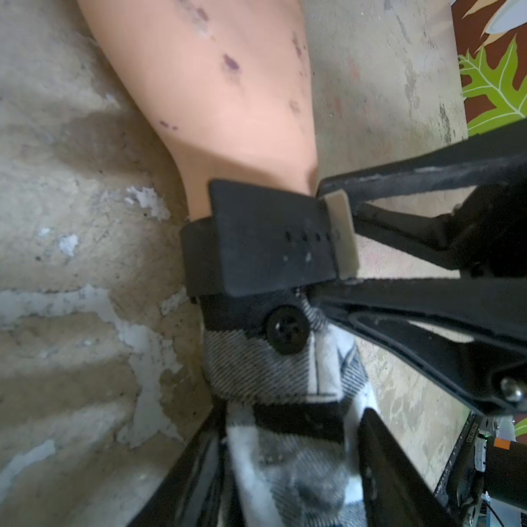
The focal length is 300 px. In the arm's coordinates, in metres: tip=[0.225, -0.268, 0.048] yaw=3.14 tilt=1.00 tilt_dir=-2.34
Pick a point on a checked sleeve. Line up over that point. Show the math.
Checked sleeve: at (278, 373)
Spot straight below the gripper: (295, 426)
Error right in the picture ≈ -0.016 m
Error up in the picture ≈ 0.018 m
Picture right, in the arm's axes = (cos(yaw), sin(yaw)) = (cos(3.14), sin(3.14)) = (-1.000, 0.002)
Picture up, in the arm's axes = (-sin(yaw), cos(yaw)) = (-0.002, -1.000)
Move = error right × picture right + error up × picture up = -0.016 × (-1.000, 0.002) + 0.018 × (-0.002, -1.000) = (0.016, -0.018) m
Target = tip + move = (0.225, -0.268) + (0.016, -0.018) = (0.241, -0.286) m
Length of the move = √(0.016² + (-0.018)²) = 0.024 m
Lined up already (within 0.02 m)? 0.024 ≥ 0.02, so no
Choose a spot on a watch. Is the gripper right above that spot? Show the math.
Watch: at (265, 247)
Spot straight below the gripper: (295, 426)
Error right in the picture ≈ -0.024 m
Error up in the picture ≈ 0.050 m
Picture right, in the arm's axes = (cos(yaw), sin(yaw)) = (cos(3.14), sin(3.14)) = (-1.000, 0.002)
Picture up, in the arm's axes = (-sin(yaw), cos(yaw)) = (-0.002, -1.000)
Move = error right × picture right + error up × picture up = -0.024 × (-1.000, 0.002) + 0.050 × (-0.002, -1.000) = (0.024, -0.050) m
Target = tip + move = (0.225, -0.268) + (0.024, -0.050) = (0.249, -0.318) m
Length of the move = √(0.024² + (-0.050)²) = 0.055 m
Lined up (within 0.02 m)? 0.055 ≥ 0.02, so no
